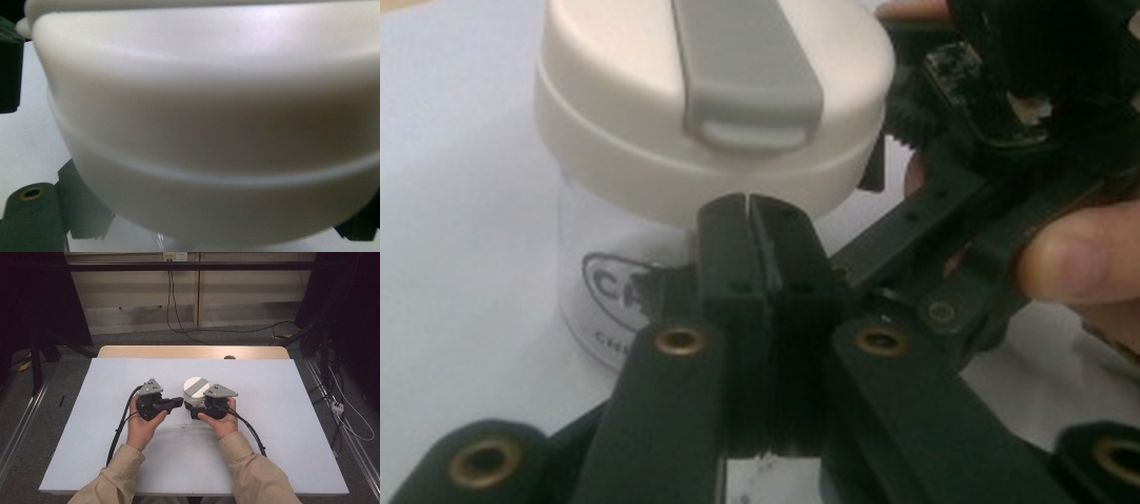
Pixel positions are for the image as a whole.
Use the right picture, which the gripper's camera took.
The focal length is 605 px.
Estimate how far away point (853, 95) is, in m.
0.125
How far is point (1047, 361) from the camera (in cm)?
23.5
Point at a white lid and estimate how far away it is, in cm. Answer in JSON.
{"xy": [719, 70], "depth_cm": 12.0}
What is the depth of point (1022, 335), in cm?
24.3
